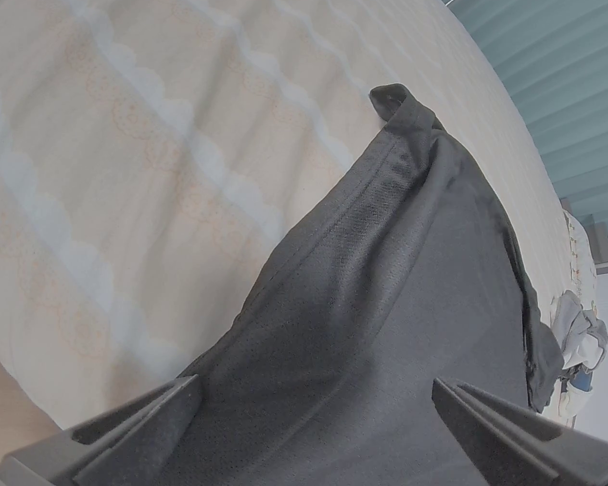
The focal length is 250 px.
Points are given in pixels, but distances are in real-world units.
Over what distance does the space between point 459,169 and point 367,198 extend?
0.138m

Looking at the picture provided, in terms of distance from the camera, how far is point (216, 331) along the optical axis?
100 millimetres

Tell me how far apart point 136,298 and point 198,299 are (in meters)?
0.026

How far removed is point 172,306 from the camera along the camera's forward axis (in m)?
0.094

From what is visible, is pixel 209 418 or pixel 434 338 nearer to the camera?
pixel 209 418

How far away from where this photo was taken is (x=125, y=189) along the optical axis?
3.72 inches

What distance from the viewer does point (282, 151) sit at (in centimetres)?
13.6

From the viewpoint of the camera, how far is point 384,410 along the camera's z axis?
0.421ft

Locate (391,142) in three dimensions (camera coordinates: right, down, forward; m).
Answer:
(0.067, -0.079, 0.183)

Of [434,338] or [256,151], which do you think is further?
[434,338]

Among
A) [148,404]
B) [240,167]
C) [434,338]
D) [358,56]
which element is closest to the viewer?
[148,404]

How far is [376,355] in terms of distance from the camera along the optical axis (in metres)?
0.138

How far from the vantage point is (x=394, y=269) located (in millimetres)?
139

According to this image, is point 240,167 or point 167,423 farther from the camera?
point 240,167

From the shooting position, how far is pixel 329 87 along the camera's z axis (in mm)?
169

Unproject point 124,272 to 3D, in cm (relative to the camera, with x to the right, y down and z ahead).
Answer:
(-7.3, 1.1, 8.8)

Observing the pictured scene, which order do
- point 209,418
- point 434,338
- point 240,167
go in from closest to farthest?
1. point 209,418
2. point 240,167
3. point 434,338

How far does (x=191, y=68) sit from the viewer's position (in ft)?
0.393

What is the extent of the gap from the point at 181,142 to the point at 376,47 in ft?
0.786

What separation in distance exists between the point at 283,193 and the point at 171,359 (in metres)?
0.095

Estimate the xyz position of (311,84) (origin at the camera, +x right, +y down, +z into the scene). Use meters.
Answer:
(0.005, -0.111, 0.161)

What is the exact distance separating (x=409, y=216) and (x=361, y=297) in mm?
70

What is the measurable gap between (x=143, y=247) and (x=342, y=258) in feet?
0.318
